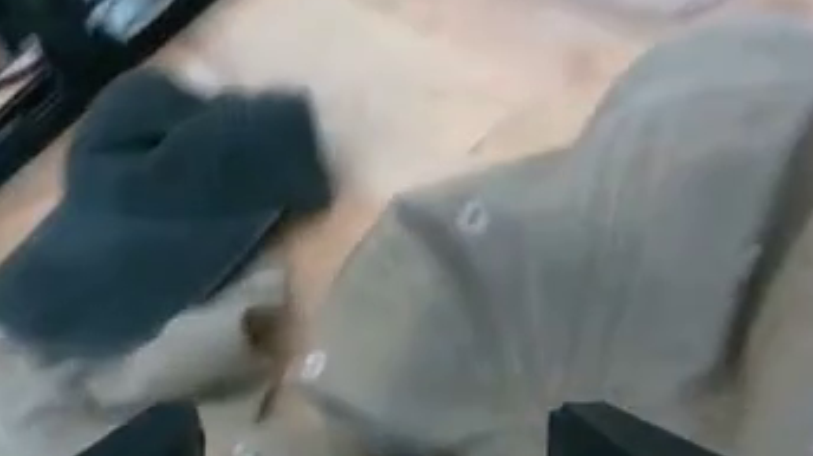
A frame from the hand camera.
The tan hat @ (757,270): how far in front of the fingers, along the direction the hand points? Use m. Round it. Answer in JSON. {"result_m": 0.08}
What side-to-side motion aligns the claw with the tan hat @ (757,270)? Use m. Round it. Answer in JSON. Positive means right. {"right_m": 0.10}
